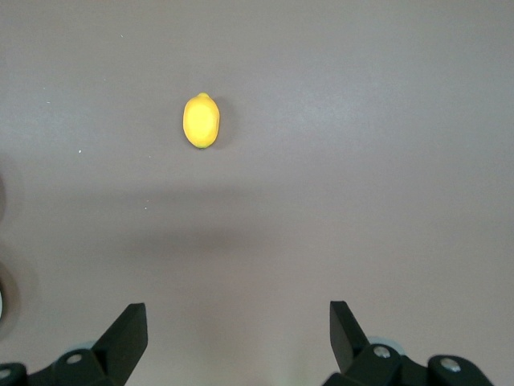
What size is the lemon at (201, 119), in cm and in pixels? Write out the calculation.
Real size ≈ 9.0 cm
Edge pixels: (201, 92), (201, 148)
Size in pixels = 148 − 92 = 56 px
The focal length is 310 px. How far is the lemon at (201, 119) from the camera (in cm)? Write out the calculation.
Distance from the camera = focal length × real size ÷ size in pixels = 310 × 9.0 ÷ 56 = 49.8 cm
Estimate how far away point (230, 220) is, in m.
0.582
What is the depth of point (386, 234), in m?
0.579
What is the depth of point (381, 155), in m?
0.556
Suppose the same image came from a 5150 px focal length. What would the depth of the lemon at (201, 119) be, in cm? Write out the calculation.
Distance from the camera = focal length × real size ÷ size in pixels = 5150 × 9.0 ÷ 56 = 827.7 cm
